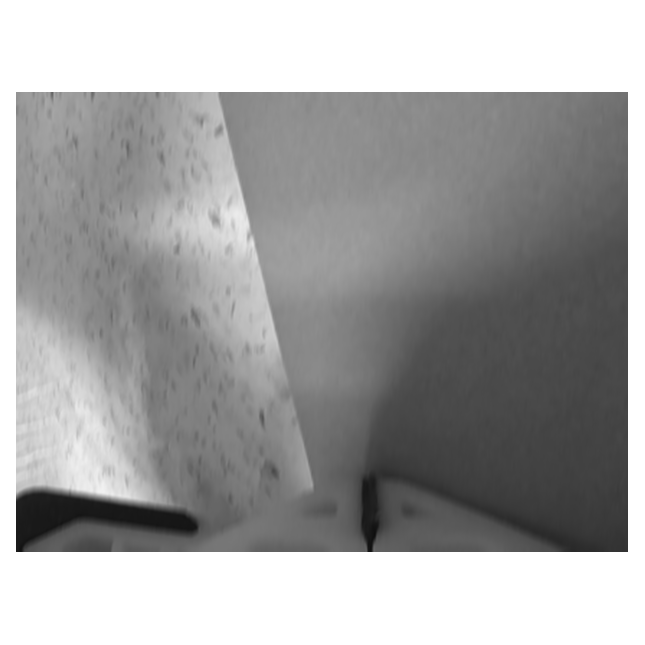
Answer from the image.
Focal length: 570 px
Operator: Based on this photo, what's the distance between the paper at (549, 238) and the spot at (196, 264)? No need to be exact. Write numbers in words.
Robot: three inches
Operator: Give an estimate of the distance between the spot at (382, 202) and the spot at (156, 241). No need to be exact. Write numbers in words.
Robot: three inches
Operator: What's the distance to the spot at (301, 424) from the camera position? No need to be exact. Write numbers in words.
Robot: four inches
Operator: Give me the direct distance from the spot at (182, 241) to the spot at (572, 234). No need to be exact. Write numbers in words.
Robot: four inches
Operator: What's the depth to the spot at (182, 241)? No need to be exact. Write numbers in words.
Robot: five inches
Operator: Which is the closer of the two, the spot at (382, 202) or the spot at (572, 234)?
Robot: the spot at (572, 234)
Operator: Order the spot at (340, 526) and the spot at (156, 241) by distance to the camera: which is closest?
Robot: the spot at (340, 526)
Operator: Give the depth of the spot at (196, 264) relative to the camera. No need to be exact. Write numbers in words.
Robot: five inches
